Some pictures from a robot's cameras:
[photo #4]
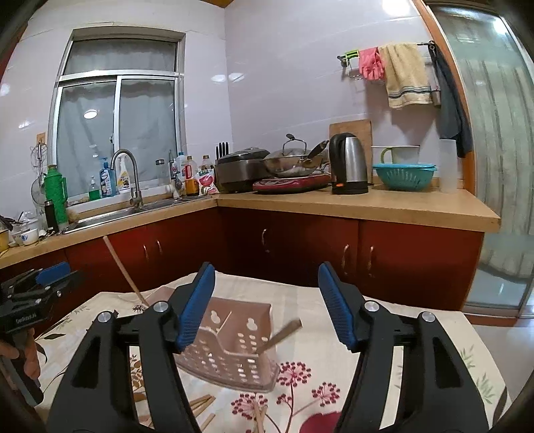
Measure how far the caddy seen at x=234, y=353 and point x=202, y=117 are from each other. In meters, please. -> 1.68
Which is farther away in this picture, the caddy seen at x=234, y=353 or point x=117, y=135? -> point x=117, y=135
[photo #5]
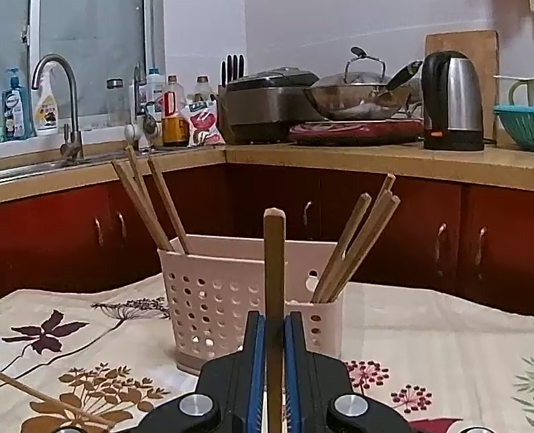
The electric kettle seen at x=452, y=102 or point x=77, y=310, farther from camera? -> electric kettle seen at x=452, y=102
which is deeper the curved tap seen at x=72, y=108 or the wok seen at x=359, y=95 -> curved tap
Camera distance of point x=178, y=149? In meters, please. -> 1.28
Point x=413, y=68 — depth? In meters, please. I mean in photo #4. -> 0.58
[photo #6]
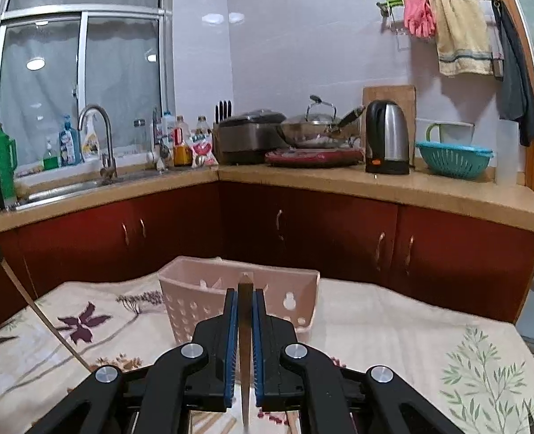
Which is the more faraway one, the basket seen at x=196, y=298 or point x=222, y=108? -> point x=222, y=108
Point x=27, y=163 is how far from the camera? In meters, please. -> 1.07
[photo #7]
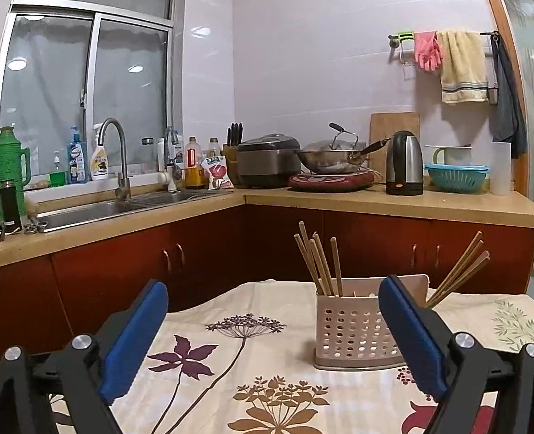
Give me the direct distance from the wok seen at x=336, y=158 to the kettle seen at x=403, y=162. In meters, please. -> 0.30
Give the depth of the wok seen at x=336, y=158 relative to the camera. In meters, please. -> 1.11
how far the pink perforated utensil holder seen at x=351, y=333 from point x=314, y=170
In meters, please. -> 0.87
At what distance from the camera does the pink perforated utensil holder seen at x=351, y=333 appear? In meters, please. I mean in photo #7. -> 0.39
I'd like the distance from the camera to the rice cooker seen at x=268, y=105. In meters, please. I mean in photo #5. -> 1.25
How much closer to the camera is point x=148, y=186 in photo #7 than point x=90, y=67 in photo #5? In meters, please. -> 0.22
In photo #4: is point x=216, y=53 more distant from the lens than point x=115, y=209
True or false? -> true
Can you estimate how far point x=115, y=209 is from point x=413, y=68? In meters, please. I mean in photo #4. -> 1.86
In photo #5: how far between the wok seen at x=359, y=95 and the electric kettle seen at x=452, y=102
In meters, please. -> 0.30
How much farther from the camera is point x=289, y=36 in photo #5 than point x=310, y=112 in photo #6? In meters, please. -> 0.74
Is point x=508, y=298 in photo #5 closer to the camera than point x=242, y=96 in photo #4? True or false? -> true
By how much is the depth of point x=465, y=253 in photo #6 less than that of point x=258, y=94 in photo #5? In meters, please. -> 0.75
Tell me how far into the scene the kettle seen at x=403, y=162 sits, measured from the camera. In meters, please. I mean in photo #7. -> 0.89
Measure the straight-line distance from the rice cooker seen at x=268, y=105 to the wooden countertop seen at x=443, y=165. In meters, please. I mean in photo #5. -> 0.68
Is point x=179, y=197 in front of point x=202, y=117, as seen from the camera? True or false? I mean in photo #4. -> true
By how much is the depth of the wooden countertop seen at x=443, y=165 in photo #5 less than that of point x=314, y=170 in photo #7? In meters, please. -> 0.47
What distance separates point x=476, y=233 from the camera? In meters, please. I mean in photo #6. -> 0.47
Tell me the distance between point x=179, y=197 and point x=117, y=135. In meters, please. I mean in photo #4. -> 0.69
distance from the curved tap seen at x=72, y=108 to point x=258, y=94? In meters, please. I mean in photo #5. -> 0.65
